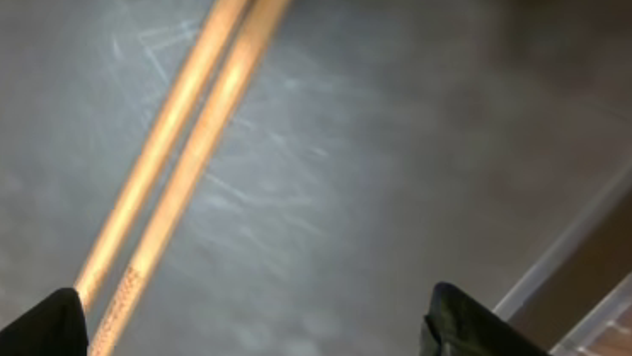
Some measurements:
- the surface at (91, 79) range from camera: 14.7cm
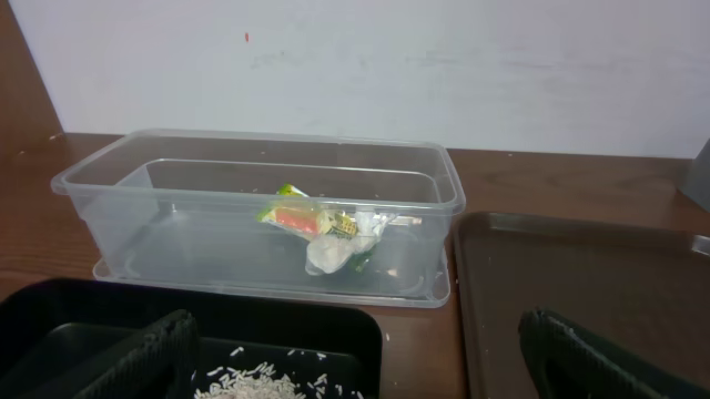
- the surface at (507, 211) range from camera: 44.5cm
